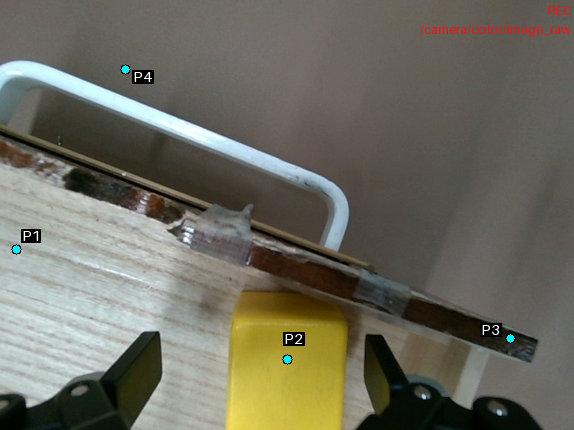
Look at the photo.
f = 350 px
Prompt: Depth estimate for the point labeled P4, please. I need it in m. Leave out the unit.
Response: 0.28

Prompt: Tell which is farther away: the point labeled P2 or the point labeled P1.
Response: point labeled P1

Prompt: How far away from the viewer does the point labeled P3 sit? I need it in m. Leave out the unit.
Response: 0.13

